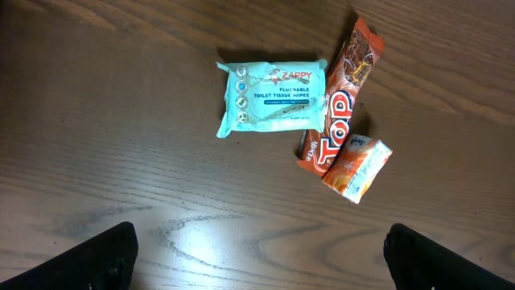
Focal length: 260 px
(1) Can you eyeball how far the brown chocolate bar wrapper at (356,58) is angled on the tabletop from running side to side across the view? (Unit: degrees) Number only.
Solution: 67
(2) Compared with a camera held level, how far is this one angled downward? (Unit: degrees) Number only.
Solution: 75
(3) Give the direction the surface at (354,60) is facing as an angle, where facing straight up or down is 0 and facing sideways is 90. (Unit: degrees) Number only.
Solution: 13
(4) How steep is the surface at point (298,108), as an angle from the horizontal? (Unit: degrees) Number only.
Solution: 3
